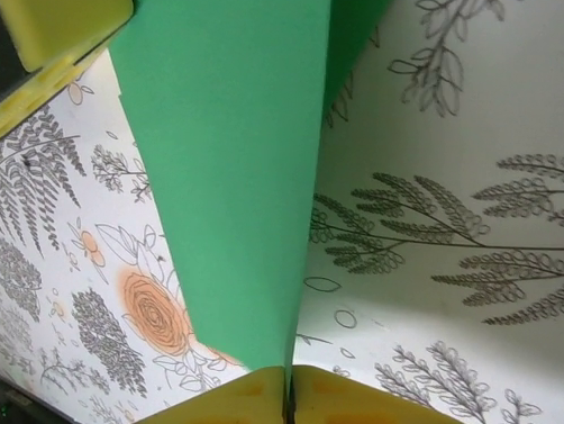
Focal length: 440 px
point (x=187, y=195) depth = 13.2cm.
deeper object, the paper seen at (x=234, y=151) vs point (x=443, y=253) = The paper seen at (x=234, y=151).
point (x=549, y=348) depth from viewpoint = 8.7cm.
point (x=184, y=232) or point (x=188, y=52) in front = Point (x=188, y=52).
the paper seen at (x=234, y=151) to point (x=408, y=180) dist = 4.6cm.
